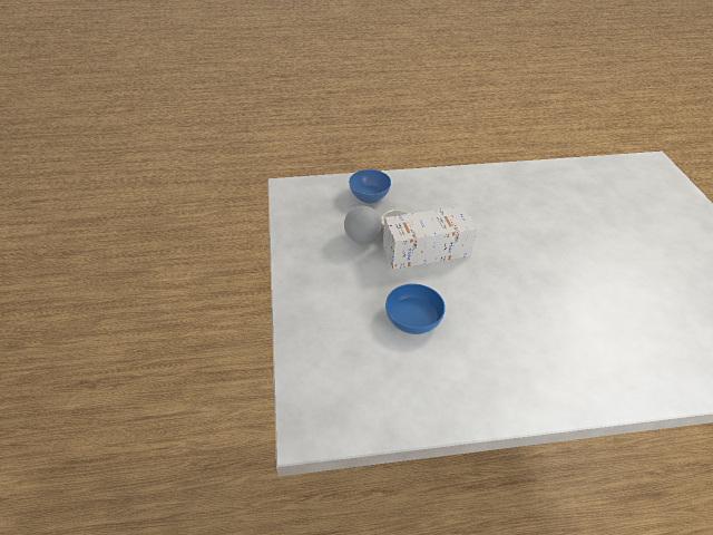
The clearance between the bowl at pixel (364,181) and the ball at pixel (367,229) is 5.5 centimeters.
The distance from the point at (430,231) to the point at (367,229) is 10.9 centimeters.
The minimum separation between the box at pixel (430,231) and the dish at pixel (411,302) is 6.3 centimeters.
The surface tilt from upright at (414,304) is 90 degrees.
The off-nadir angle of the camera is 45 degrees.
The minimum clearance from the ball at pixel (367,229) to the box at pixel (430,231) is 0.7 centimeters.
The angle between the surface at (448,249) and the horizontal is 90 degrees.
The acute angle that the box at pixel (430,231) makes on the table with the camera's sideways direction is 14 degrees.
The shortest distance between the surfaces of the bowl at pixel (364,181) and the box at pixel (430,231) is 10.5 centimeters.
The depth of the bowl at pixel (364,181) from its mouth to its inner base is 2.9 centimeters.
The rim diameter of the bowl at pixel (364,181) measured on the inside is 8.0 centimeters.
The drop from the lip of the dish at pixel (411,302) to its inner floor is 2.3 centimeters.
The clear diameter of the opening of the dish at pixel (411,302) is 8.8 centimeters.
